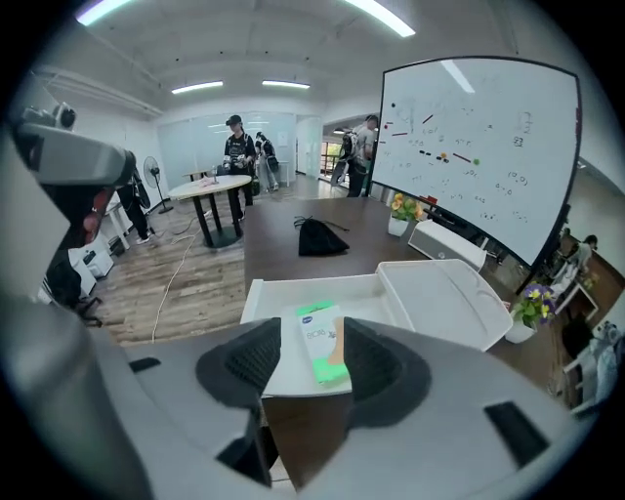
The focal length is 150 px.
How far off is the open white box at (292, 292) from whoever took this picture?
24.9 centimeters

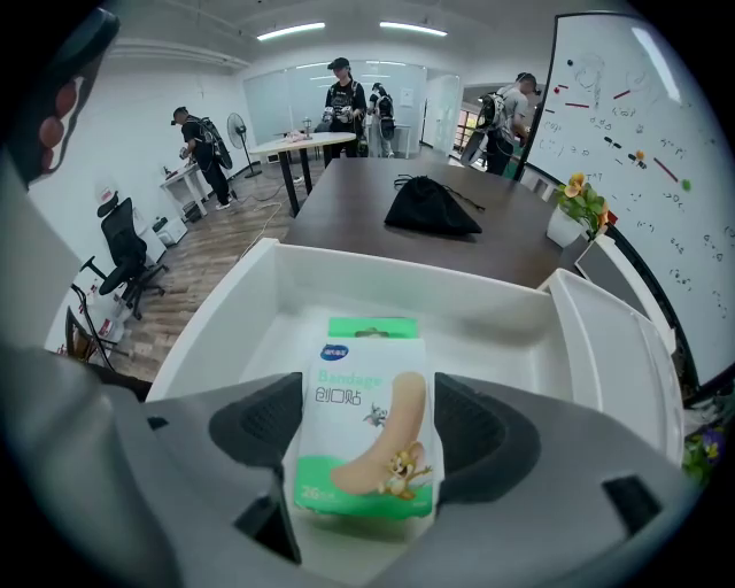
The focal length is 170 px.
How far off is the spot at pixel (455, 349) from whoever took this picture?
12.6 centimeters

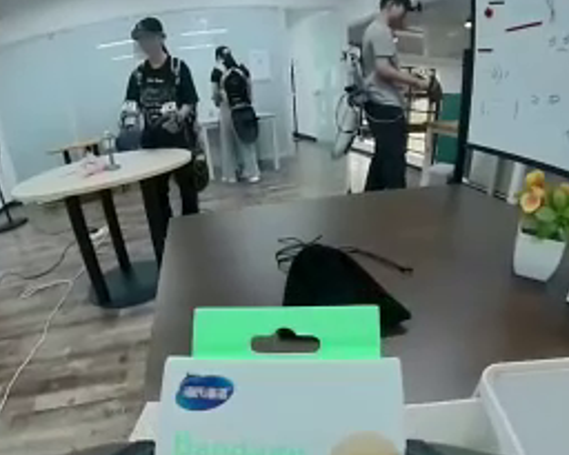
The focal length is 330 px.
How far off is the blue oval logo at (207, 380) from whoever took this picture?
8.4 centimeters

